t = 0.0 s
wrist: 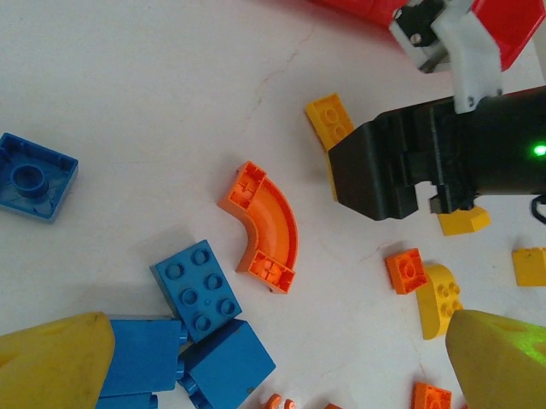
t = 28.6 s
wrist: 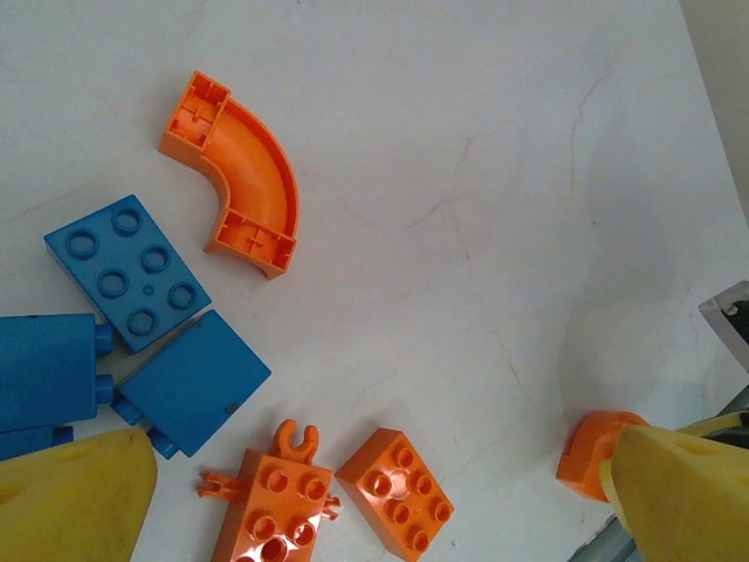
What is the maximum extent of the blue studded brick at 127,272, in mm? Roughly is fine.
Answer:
48 mm
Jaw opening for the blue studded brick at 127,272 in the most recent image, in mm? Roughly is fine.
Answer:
32 mm
